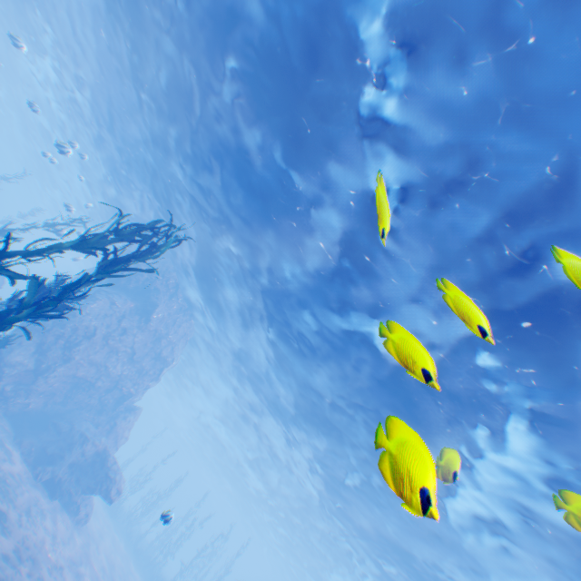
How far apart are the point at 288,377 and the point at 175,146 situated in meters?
15.0

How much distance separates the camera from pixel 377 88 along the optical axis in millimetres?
7969

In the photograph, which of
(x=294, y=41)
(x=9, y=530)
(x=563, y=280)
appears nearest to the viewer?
(x=563, y=280)

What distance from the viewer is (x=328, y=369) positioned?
15.3m

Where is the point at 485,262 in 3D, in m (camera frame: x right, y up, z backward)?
(5.39, 0.77, -8.04)

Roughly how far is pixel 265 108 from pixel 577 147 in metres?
9.17

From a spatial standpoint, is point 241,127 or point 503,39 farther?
point 241,127

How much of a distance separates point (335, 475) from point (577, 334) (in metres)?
17.9

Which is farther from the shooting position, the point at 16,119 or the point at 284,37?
the point at 16,119

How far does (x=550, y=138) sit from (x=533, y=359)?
5800 mm

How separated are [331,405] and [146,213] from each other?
19455mm

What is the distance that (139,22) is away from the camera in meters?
13.4

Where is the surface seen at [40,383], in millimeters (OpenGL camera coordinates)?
(-14448, -5375, -16781)

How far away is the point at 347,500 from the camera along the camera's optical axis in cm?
2072

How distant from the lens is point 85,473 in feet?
54.6

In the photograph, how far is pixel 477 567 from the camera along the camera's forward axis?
46.1 feet

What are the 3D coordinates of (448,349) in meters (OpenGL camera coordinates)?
(5.44, -2.04, -9.98)

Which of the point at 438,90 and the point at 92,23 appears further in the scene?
the point at 92,23

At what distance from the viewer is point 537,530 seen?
10.7 meters

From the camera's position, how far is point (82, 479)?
1641cm

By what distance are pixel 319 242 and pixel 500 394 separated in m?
8.12

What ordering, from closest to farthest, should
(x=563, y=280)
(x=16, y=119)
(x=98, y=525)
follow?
(x=563, y=280)
(x=98, y=525)
(x=16, y=119)

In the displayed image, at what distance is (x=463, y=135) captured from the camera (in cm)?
714
